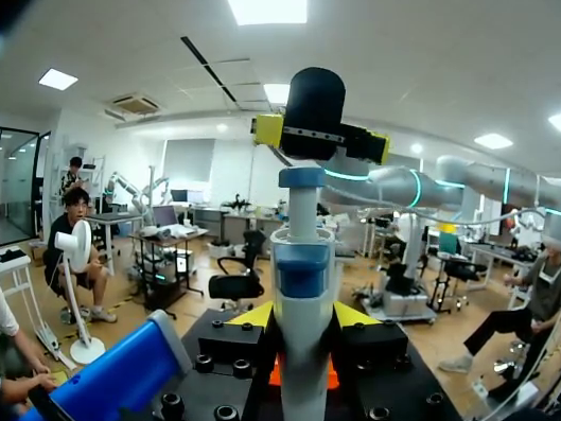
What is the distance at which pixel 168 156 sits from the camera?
557.9 cm

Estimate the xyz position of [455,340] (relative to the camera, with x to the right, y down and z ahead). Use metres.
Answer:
(1.627, 1.237, 1.373)

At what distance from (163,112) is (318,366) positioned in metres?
4.639

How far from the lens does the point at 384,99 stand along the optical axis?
2.555m

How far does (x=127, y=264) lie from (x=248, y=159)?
353.8 cm

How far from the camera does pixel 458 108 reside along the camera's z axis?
6.841 ft

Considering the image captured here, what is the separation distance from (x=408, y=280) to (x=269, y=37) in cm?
271.6

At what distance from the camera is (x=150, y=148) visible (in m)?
5.314

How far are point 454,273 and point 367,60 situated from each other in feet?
8.701

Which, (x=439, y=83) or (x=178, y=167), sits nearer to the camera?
(x=439, y=83)

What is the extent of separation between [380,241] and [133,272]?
4.527 meters

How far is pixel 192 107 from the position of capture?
348.7 cm

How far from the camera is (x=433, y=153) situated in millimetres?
4149

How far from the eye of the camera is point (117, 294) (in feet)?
6.215

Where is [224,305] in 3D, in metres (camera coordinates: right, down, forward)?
(-0.580, 0.949, 2.073)

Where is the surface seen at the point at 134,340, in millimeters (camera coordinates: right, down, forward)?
(-153, 129, 164)

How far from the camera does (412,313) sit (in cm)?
182.9

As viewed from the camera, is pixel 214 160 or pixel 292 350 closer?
pixel 292 350

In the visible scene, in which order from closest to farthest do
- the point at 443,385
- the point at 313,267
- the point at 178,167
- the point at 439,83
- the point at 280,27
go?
1. the point at 313,267
2. the point at 443,385
3. the point at 280,27
4. the point at 439,83
5. the point at 178,167

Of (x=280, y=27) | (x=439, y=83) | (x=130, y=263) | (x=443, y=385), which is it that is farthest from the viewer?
(x=130, y=263)

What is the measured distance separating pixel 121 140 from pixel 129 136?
331 millimetres

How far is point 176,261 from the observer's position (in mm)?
2433

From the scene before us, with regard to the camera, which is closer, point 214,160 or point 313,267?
point 313,267
